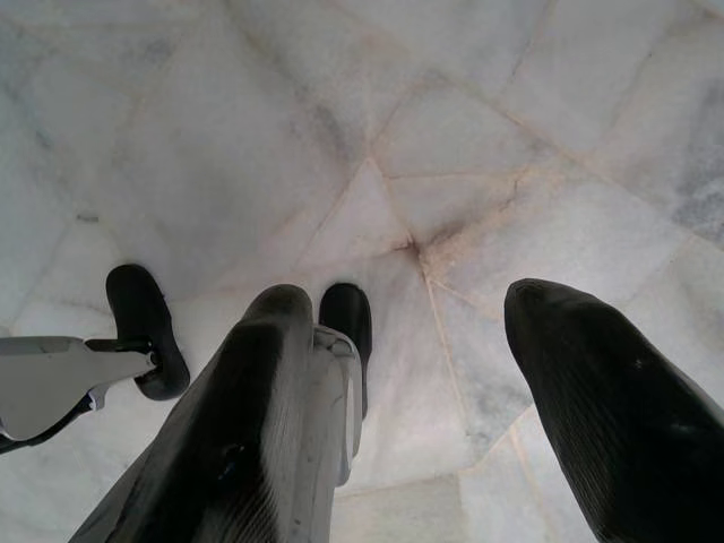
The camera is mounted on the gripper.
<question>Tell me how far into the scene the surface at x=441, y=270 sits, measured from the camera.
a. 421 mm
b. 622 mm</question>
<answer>b. 622 mm</answer>
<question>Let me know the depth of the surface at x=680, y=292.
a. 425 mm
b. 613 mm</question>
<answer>b. 613 mm</answer>
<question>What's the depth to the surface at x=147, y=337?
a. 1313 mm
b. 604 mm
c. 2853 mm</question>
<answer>b. 604 mm</answer>
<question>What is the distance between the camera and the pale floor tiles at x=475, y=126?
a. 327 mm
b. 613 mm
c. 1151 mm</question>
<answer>b. 613 mm</answer>
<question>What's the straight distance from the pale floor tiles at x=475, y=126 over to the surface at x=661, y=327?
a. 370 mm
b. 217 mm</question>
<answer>a. 370 mm</answer>
